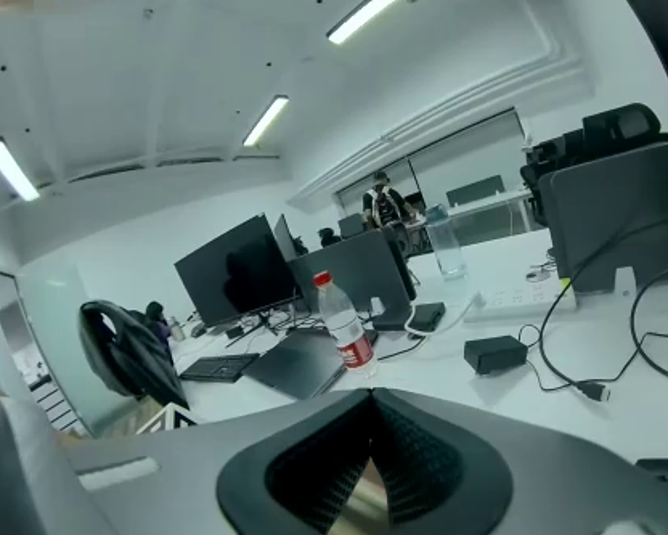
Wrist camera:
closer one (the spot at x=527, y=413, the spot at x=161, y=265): the spot at x=527, y=413
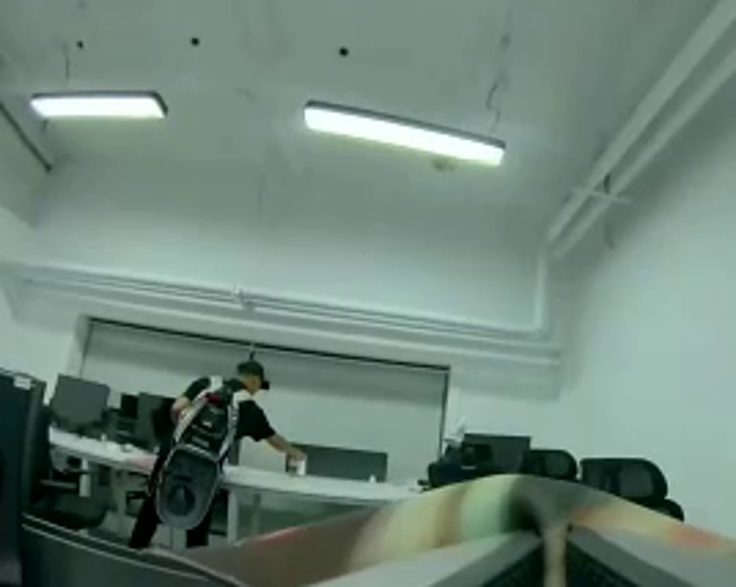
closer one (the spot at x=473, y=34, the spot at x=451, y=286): the spot at x=473, y=34
